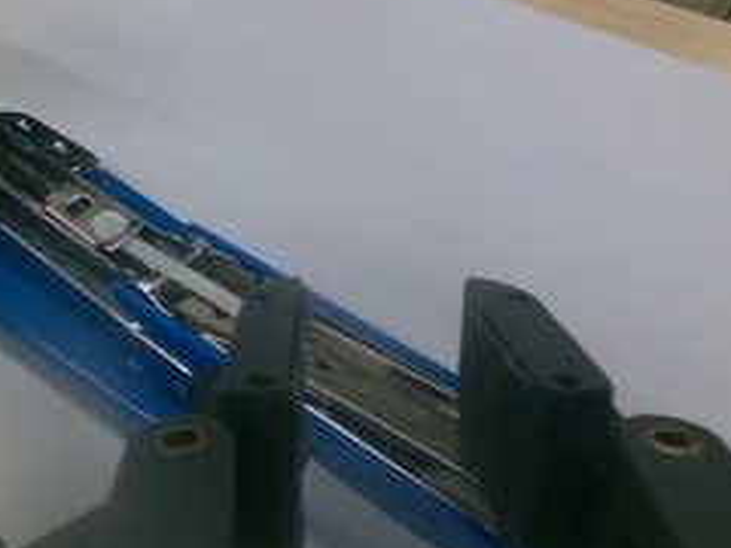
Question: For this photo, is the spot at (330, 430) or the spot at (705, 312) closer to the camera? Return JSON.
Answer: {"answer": "spot at (330, 430)"}

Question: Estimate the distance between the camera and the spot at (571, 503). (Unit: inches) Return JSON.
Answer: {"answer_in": 2.9}

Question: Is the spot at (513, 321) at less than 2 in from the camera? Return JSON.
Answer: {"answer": false}

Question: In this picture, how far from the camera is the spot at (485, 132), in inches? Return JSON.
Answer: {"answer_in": 9.3}

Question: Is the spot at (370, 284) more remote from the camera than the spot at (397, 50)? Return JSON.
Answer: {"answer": false}

